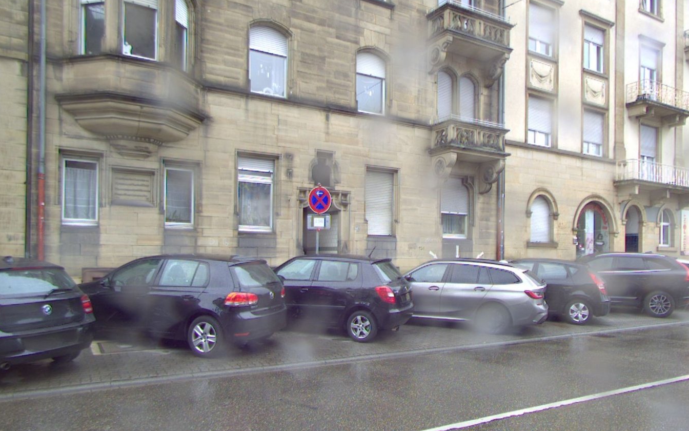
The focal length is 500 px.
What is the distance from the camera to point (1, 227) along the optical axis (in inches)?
445

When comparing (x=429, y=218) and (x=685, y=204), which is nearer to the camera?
(x=429, y=218)

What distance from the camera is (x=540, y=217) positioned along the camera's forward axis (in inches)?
810

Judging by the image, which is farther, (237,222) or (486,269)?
(237,222)

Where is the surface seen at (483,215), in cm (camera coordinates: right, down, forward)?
(517, 2, 1865)

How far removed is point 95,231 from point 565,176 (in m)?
17.9

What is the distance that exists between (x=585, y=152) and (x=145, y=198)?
1784 centimetres

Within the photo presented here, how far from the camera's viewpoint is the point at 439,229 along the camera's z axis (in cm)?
1765

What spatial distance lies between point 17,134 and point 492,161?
14.1 meters

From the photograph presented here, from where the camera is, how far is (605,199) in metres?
22.4

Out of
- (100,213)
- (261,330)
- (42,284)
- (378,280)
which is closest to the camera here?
(42,284)

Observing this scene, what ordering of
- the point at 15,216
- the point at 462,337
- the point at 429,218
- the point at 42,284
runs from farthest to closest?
the point at 429,218 > the point at 15,216 > the point at 462,337 > the point at 42,284

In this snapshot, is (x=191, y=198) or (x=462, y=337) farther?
(x=191, y=198)

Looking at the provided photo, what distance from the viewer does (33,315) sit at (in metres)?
6.03

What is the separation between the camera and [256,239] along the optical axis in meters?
14.2

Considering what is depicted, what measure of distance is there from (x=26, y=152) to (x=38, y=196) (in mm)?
972

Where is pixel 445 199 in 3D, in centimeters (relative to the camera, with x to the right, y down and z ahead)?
(365, -52, 1813)

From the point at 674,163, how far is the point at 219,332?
26053mm

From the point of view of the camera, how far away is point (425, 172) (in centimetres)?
1740

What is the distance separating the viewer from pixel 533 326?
10.8m

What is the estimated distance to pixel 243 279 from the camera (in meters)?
7.77

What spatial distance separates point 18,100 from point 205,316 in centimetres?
769

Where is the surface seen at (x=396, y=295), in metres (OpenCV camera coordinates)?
(0.96, 1.42, 9.22)
